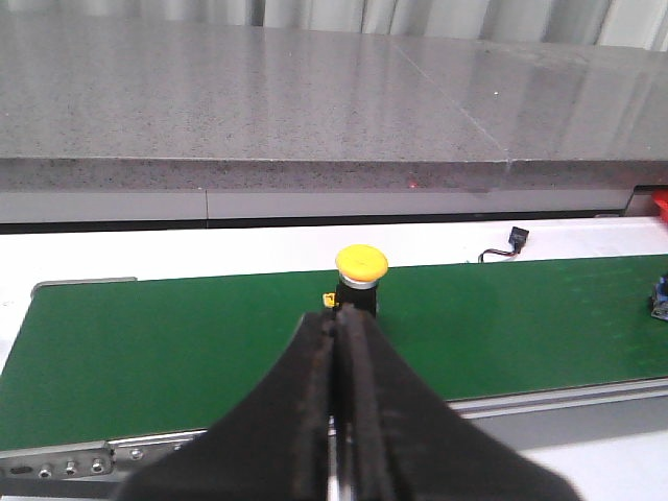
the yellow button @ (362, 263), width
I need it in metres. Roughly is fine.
0.04 metres
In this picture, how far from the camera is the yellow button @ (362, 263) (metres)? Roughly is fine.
0.38 metres
